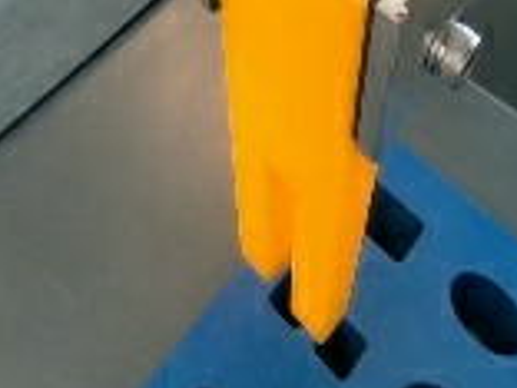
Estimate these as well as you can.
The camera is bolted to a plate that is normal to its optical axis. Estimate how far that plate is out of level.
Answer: 34 degrees.
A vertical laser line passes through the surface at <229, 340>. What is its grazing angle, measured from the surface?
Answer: 89 degrees.
